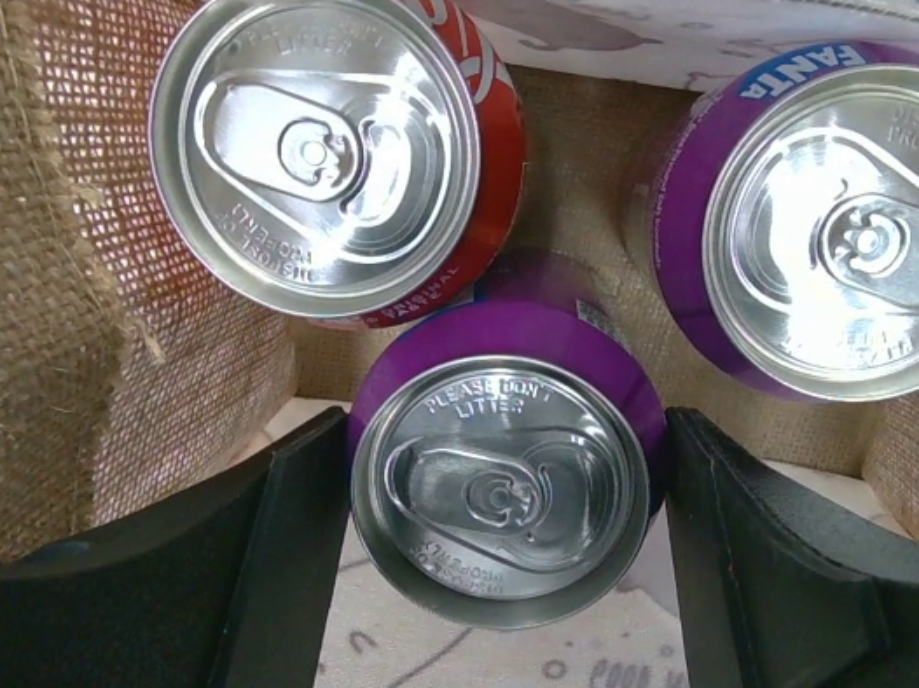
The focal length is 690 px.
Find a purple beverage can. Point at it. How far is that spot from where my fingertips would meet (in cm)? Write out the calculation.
Where the fingertips would meet: pixel (509, 424), depth: about 14.9 cm
Purple beverage can: pixel (507, 421), depth: about 11.7 cm
Ahead = object depth - fingertip depth = 11.7 - 14.9 = -3.2 cm
Right of the fingertips: about 0.1 cm
Down from the fingertips: about -0.4 cm
Straight-line distance = sqrt(ahead^2 + right^2 + down^2) = sqrt((-3.2)^2 + 0.1^2 + (-0.4)^2) = 3.2 cm
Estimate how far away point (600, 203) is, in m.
0.220
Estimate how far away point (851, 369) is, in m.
0.115
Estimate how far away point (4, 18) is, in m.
0.087
